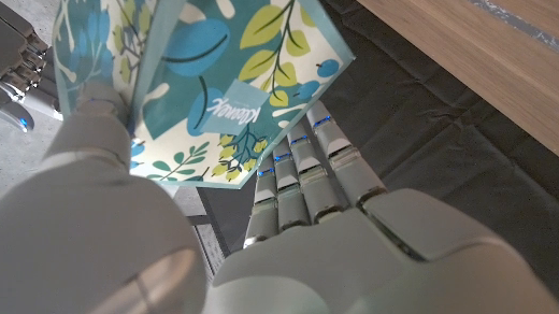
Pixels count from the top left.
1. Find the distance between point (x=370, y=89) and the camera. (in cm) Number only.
62.8
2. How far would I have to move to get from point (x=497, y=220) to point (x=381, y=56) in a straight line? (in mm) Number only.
424
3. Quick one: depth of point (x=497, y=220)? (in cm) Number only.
44.9
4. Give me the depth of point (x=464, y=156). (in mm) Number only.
493
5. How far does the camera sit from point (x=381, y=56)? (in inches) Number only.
24.6
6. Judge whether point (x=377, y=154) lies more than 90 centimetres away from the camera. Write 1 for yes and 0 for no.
0
